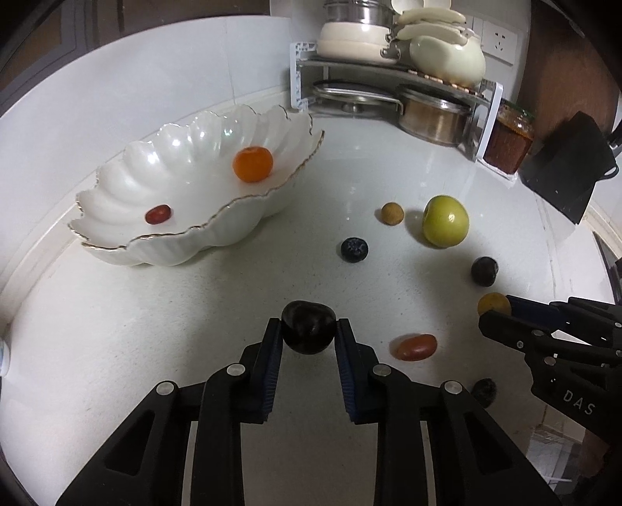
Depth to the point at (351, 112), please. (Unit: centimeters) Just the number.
46.7
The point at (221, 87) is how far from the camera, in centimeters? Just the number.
33.4
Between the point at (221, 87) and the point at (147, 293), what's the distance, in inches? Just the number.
15.2
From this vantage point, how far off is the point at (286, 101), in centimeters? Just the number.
46.6
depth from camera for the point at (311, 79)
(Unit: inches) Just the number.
17.0
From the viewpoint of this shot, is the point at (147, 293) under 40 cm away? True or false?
True
